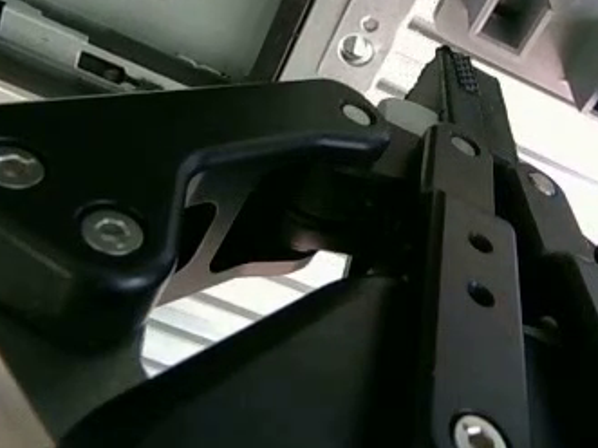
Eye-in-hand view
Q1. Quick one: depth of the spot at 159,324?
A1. 51.7 centimeters

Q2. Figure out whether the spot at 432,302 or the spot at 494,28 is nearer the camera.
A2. the spot at 432,302

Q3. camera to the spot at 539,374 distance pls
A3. 8.7 centimeters

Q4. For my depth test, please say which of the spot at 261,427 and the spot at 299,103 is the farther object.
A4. the spot at 299,103

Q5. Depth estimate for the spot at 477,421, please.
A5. 6.8 centimeters

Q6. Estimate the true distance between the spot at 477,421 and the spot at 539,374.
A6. 2.3 centimeters

